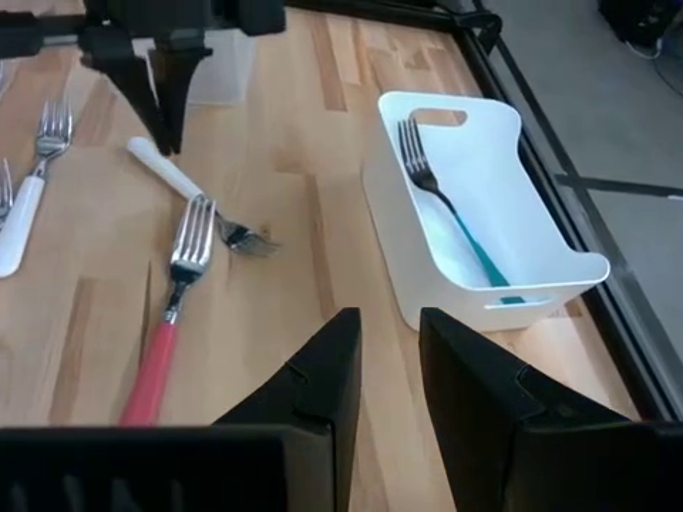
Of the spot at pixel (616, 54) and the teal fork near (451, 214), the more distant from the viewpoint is the spot at pixel (616, 54).
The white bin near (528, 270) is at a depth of 39cm.
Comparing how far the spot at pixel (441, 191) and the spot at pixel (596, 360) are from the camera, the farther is the spot at pixel (441, 191).
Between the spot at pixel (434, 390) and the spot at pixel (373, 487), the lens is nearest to the spot at pixel (434, 390).
